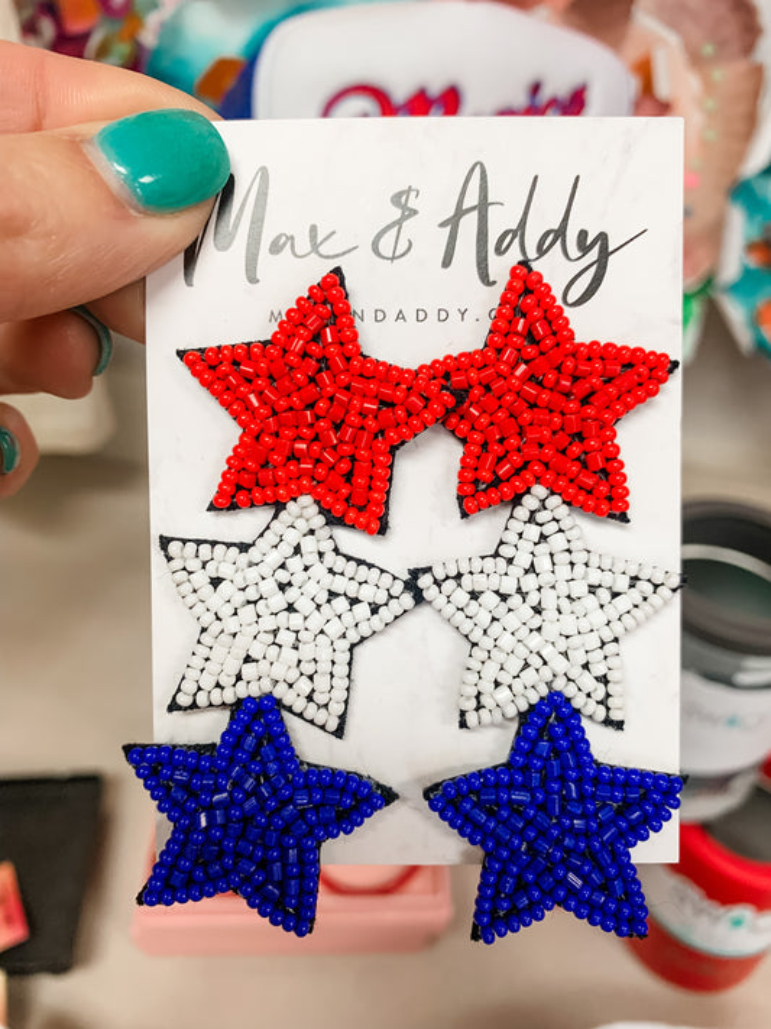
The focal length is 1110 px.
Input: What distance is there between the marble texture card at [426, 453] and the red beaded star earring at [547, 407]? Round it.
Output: 2cm.
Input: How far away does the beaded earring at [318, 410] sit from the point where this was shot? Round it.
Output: 15cm.
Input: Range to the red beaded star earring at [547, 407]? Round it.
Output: 15cm.
